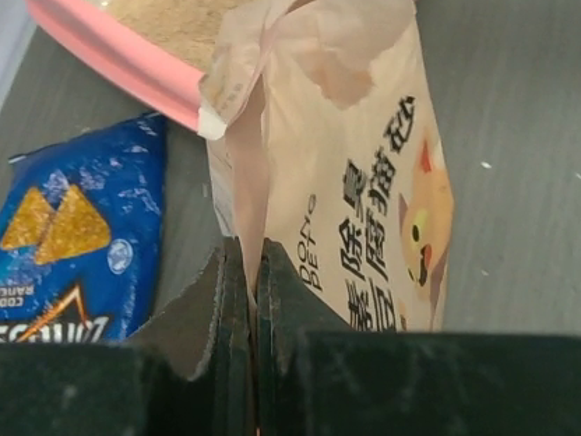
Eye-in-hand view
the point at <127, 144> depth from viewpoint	48.2 cm
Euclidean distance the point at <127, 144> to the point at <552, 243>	35.0 cm
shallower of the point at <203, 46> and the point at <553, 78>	the point at <553, 78>
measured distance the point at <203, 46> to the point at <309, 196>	37.8 cm
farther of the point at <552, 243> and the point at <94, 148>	the point at <94, 148>
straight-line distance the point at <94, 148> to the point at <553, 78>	38.4 cm
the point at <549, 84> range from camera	41.6 cm
